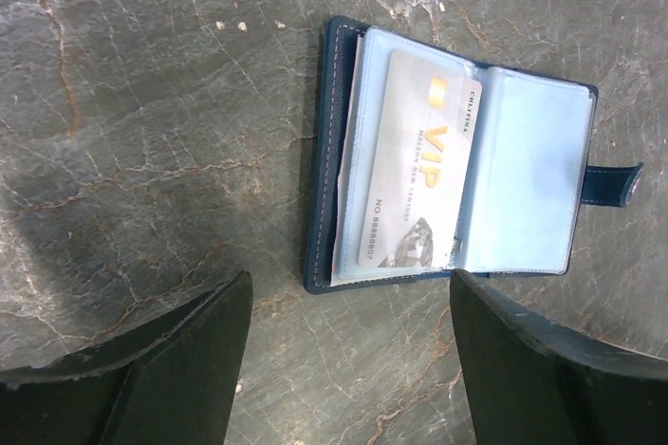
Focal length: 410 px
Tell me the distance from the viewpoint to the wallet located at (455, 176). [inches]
7.3 in
